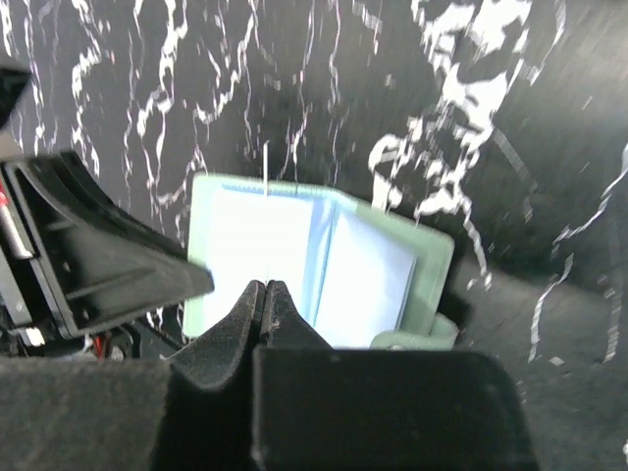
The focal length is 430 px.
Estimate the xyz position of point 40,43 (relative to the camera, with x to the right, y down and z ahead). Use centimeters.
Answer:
(-27.5, -19.3, 41.0)

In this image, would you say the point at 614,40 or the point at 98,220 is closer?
the point at 614,40

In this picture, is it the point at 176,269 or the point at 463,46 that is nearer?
the point at 463,46

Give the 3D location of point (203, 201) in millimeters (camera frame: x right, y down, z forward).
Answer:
(-64, -19, 242)

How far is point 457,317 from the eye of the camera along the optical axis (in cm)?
22.3

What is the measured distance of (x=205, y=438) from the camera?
0.051m

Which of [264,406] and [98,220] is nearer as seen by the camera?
[264,406]

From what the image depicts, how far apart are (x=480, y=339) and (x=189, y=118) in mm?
239

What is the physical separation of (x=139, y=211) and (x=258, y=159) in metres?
0.151

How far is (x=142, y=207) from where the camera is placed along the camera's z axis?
1.193ft

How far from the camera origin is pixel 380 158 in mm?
229

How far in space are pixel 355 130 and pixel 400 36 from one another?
0.166ft

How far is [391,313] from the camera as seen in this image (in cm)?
23.4

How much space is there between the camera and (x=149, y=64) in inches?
12.60

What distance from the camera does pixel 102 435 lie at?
2.9 centimetres

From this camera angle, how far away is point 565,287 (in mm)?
192

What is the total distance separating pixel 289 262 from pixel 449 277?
9.1cm

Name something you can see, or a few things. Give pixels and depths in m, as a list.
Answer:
- open wallet (362, 275): 0.244 m
